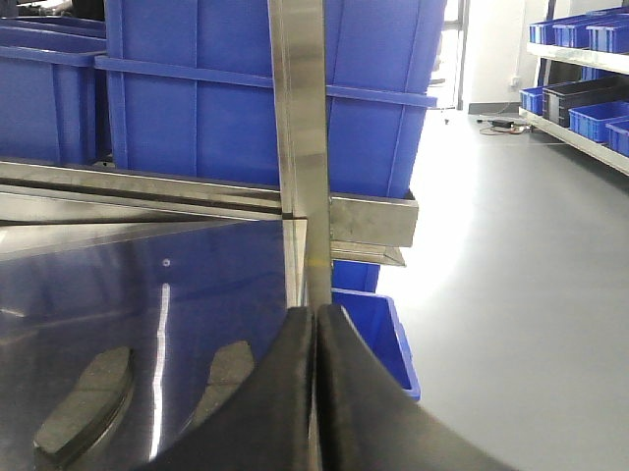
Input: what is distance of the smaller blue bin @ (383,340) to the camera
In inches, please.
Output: 49.1 in
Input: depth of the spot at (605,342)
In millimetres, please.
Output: 1936 mm
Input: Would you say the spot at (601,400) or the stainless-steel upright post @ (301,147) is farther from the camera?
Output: the spot at (601,400)
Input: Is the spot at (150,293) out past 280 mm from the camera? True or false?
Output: true
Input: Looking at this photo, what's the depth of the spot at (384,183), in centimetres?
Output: 77.1 cm
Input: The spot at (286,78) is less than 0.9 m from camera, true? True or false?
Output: true
